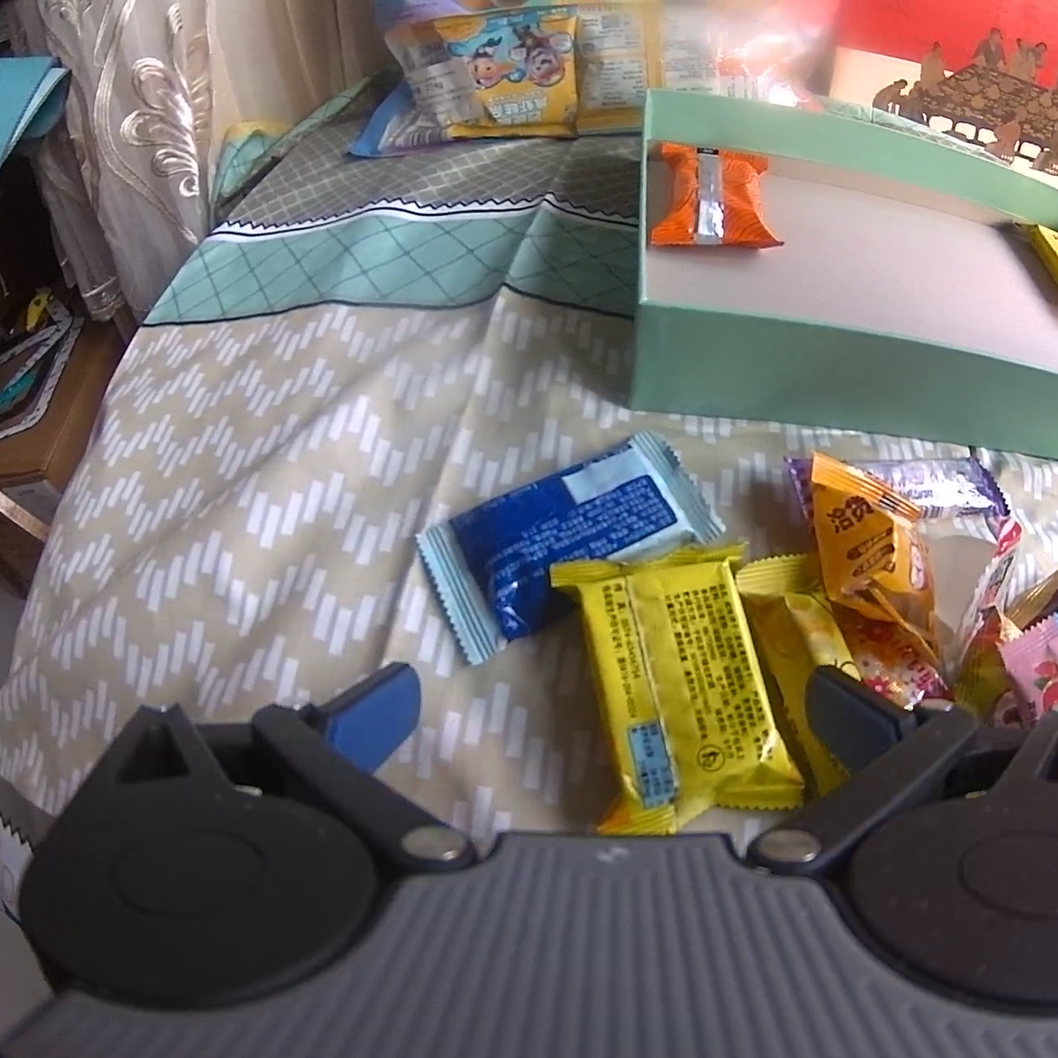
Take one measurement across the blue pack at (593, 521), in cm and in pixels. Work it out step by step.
Physical span ≈ 9.9 cm
Opposite edges: (442, 601), (686, 473)
Span in the image = √((686 − 442)² + (601 − 473)²) = 276 px
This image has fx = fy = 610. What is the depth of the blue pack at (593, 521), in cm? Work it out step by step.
Distance = focal length × physical span ÷ span in the image = 610 × 9.9 ÷ 276 = 21.9 cm
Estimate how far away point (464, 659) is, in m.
0.20
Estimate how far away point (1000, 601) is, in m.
0.19
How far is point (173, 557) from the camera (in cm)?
19.1
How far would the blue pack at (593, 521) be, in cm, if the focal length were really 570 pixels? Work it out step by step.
Distance = focal length × physical span ÷ span in the image = 570 × 9.9 ÷ 276 = 20.4 cm
